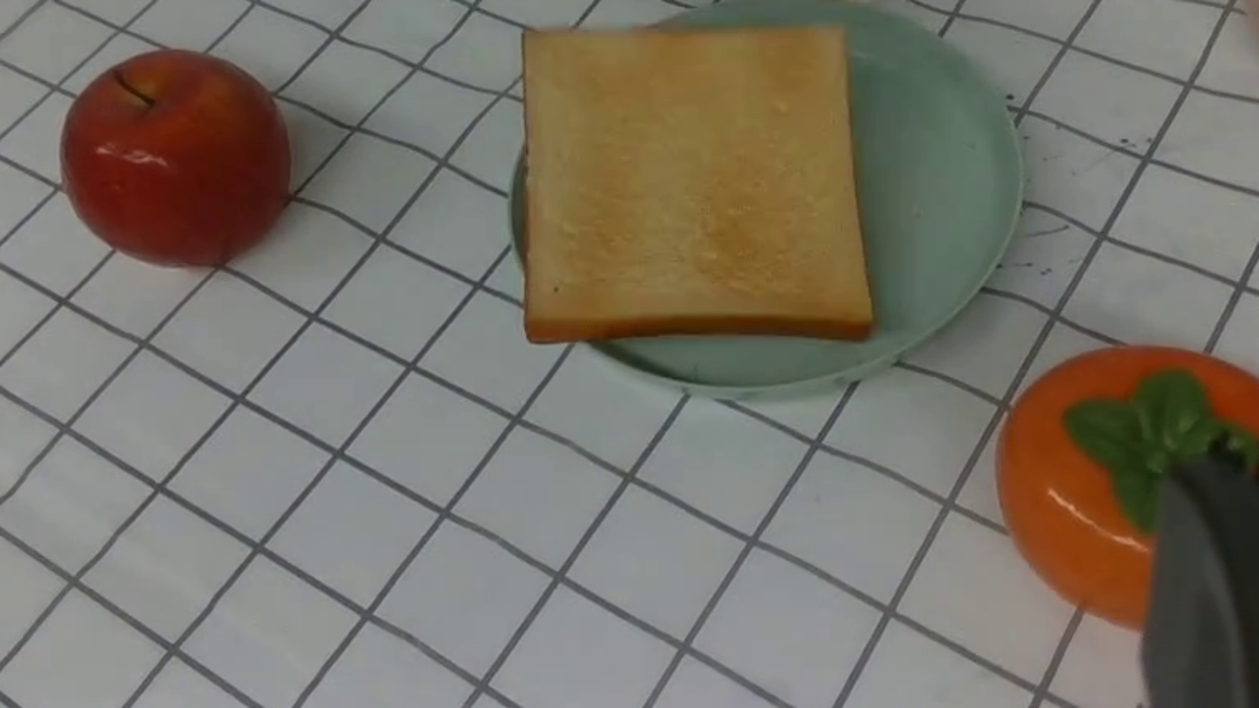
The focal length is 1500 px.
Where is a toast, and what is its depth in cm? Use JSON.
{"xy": [694, 197], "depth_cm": 52.2}
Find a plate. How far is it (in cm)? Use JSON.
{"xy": [937, 148], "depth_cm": 55.7}
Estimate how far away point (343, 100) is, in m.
0.635
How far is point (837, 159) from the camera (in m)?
0.516
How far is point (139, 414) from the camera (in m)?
0.546
